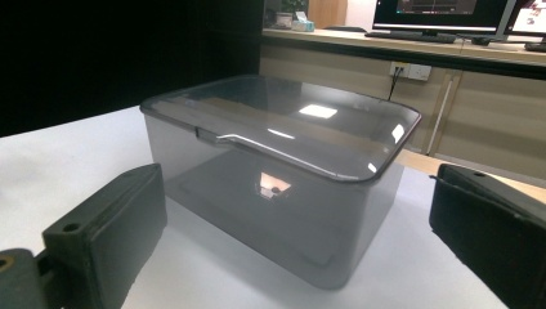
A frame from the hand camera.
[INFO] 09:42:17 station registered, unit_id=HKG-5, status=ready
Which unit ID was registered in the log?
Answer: The registered unit ID is HKG-5.
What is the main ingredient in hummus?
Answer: Chickpeas
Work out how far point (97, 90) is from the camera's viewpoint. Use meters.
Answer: roughly 1.058 m
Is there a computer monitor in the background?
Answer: Yes, there is a monitor on the desk in the background.
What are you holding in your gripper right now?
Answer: Nothing, the jaws are open
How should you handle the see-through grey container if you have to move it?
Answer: Support it from its sides or base with a gentle grip, so that the plastic doesn't crack and the top doesn't come off.
